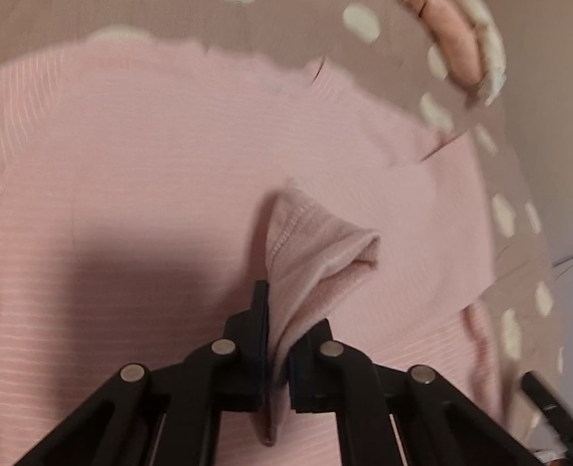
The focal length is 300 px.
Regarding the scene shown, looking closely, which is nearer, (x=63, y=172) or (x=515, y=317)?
(x=63, y=172)

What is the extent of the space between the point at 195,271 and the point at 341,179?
0.122 metres

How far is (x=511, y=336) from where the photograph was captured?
0.875 feet

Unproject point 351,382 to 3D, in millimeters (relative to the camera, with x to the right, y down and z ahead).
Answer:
(15, 35, 62)

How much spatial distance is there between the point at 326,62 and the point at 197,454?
29.7cm

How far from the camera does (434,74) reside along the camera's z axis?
415 millimetres

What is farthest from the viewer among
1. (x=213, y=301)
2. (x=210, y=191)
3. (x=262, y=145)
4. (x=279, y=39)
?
(x=279, y=39)

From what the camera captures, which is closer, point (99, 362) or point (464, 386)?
point (99, 362)

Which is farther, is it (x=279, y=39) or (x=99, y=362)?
(x=279, y=39)

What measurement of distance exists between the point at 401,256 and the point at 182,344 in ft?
0.529

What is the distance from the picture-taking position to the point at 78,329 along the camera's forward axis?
0.101 meters

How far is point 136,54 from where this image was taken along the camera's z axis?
0.166 meters

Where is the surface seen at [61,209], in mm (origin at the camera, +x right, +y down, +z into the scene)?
(-110, -10, 112)

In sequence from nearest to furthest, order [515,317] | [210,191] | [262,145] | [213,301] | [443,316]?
1. [213,301]
2. [210,191]
3. [262,145]
4. [443,316]
5. [515,317]

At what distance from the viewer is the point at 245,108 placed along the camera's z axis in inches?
7.47

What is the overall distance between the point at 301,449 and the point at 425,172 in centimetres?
25.0

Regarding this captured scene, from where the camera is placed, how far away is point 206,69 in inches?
7.39

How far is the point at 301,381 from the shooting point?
6.9 centimetres

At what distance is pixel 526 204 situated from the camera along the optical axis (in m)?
0.459

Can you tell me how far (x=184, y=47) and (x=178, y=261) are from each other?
0.551ft

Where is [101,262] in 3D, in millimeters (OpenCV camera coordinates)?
(-85, 14, 116)

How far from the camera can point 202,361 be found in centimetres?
7.0

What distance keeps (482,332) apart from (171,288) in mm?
248
